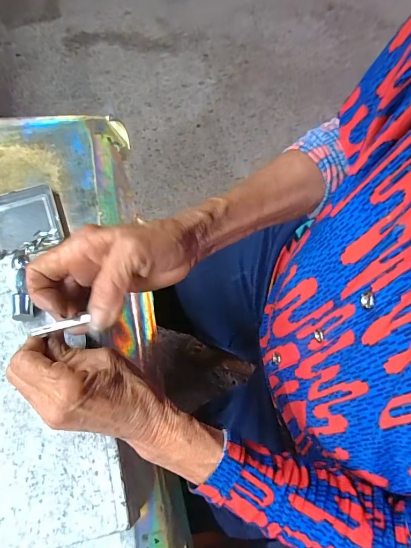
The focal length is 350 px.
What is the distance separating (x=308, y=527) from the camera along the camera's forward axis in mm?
223

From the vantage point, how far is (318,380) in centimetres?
28.0

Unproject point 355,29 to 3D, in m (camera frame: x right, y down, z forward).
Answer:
(0.608, -1.001, 1.611)

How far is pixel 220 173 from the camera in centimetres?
121.2

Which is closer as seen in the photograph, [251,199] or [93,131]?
[251,199]

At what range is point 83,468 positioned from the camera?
244mm

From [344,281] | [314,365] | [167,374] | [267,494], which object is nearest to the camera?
[267,494]

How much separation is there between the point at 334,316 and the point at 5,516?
0.936 ft

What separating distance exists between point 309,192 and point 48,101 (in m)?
1.435

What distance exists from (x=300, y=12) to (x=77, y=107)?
102.0 centimetres

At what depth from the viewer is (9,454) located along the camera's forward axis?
0.243 metres

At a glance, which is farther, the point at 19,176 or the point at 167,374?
the point at 167,374

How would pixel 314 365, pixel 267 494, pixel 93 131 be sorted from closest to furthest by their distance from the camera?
pixel 267 494
pixel 314 365
pixel 93 131

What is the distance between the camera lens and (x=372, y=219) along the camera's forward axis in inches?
9.48

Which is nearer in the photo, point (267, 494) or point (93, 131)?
point (267, 494)

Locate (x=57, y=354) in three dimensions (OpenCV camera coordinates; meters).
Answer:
(-0.106, 0.058, 0.233)

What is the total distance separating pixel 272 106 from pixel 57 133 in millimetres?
1057

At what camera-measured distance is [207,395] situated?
2.916ft

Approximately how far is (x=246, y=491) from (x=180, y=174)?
1100mm

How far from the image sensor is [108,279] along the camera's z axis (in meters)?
0.206

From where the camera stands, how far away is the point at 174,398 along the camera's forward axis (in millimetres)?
884

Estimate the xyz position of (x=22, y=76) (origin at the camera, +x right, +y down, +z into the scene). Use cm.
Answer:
(-77.0, -81.7, 146.6)

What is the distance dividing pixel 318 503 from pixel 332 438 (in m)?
0.051
